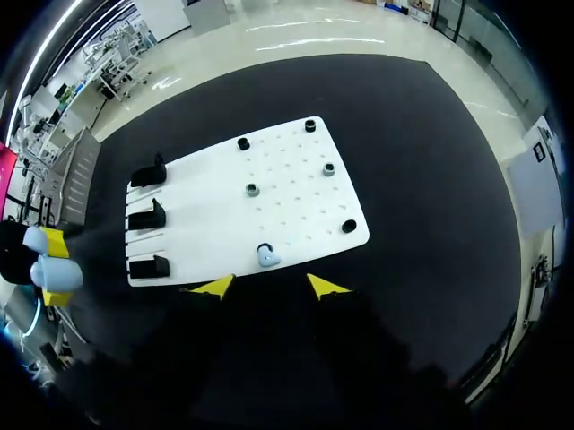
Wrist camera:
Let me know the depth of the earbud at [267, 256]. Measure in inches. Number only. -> 6.4
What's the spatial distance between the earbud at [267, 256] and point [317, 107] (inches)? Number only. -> 7.8
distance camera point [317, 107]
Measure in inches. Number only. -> 8.8
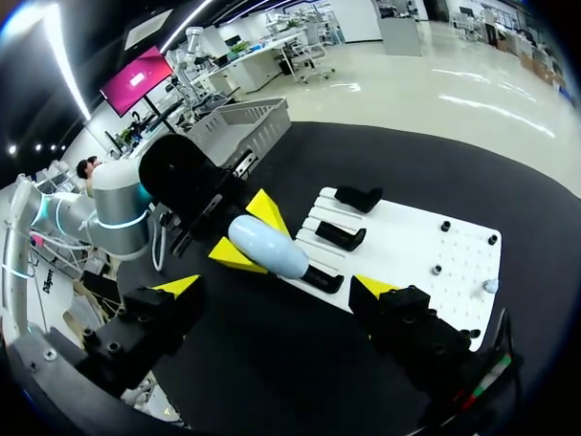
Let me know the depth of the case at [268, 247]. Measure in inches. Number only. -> 4.6
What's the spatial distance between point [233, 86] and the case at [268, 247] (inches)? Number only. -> 193.0
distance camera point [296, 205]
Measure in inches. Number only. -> 13.0
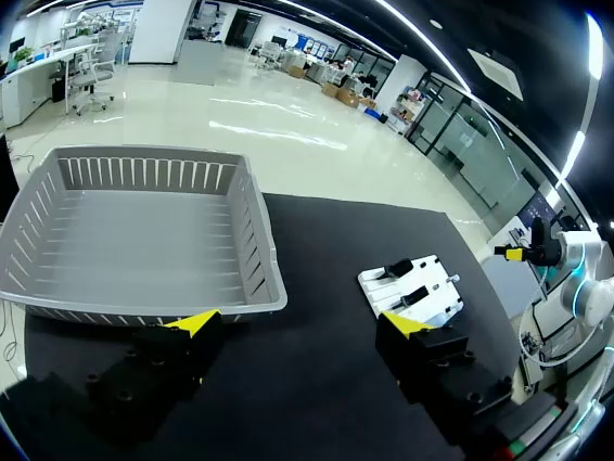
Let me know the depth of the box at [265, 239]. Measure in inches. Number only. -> 9.8
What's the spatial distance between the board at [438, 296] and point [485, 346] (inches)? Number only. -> 8.6
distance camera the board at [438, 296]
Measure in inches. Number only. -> 16.8
